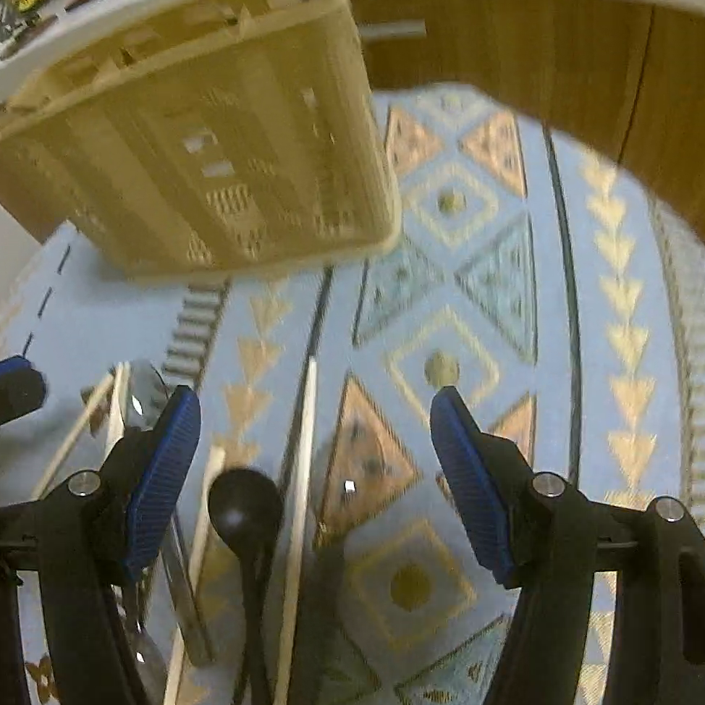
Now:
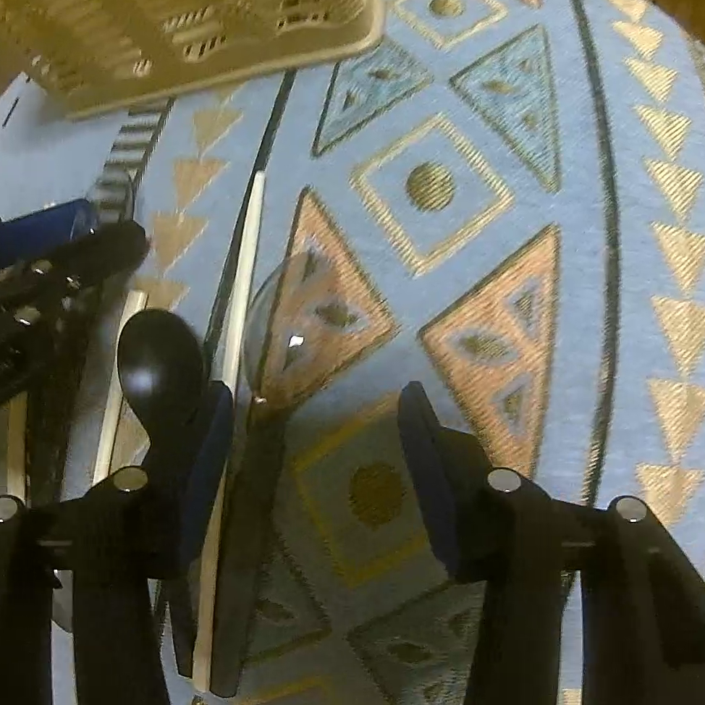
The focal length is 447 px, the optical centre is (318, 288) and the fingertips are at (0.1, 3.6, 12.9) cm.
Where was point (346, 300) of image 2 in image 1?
[384, 456]
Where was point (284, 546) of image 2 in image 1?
[344, 627]
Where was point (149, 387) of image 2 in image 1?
[244, 525]
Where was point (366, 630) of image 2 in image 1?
[407, 683]
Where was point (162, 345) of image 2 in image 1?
[253, 495]
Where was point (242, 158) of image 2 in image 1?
[297, 345]
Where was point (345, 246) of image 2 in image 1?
[380, 416]
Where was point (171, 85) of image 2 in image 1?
[227, 268]
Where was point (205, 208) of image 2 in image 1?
[269, 384]
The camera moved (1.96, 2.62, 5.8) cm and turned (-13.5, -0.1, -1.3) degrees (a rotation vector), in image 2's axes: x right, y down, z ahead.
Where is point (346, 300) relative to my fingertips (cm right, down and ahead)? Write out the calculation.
Match in image 1: (384, 456)
Lens distortion: too large to triangulate
Depth ≈ 14.4 cm
Right of the camera = (x - centre x) × depth / focal length = (346 - 318) × 14.4 / 447 = 0.9 cm
Down from the camera = (y - centre y) × depth / focal length = (300 - 288) × 14.4 / 447 = 0.4 cm
Offset = (right, down, depth) - fingertips = (0.9, 0.4, 14.4) - (0.1, 3.6, 12.9) = (0.8, -3.2, 1.5) cm
Between the fingers? no
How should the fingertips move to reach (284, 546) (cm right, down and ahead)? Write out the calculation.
Match in image 1: (344, 627)
Lens distortion: too large to triangulate
Depth ≈ 12.5 cm
Right of the camera ≈ -1.1 cm
Down from the camera ≈ 8.2 cm
Offset = (right, down, depth) - fingertips = (-1.1, 8.2, 12.5) - (0.1, 3.6, 12.9) = (-1.2, 4.6, -0.4) cm
Between the fingers? no
